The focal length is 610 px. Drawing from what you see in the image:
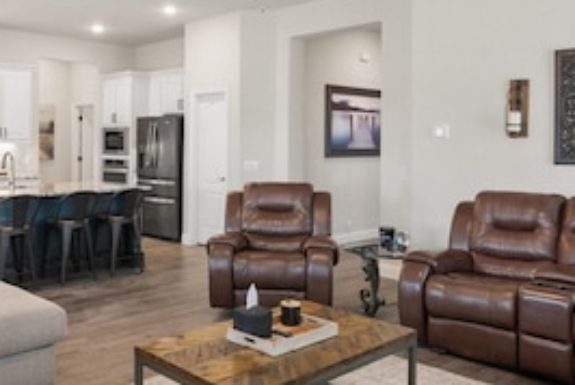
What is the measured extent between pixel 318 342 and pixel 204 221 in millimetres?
5222

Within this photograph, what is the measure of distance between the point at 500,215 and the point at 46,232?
393cm

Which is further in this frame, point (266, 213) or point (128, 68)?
point (128, 68)

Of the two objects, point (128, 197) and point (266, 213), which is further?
point (128, 197)

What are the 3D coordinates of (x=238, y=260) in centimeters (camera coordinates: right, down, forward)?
(-40, 50, 467)

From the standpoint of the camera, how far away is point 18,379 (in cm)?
299

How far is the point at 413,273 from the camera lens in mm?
4174

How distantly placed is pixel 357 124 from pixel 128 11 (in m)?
3.40

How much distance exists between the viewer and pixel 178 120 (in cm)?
793

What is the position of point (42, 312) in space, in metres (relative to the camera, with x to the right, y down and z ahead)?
(-1.27, 0.61, 3.02)

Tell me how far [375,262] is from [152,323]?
1772mm

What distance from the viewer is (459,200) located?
565 cm

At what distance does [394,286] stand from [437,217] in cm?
76

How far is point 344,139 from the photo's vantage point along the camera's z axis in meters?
8.22

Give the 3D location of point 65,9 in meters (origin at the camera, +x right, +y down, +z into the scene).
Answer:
(-2.67, -2.19, 6.82)

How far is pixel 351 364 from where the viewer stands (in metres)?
2.75

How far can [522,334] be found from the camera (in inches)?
151

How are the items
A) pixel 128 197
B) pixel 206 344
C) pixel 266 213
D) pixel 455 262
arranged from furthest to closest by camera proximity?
pixel 128 197 > pixel 266 213 > pixel 455 262 > pixel 206 344

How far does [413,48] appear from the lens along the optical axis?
5776 millimetres

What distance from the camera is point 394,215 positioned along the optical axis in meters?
6.64

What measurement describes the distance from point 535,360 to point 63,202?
4.04 m

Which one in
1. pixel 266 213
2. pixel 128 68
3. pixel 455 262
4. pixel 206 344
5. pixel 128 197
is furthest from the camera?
pixel 128 68
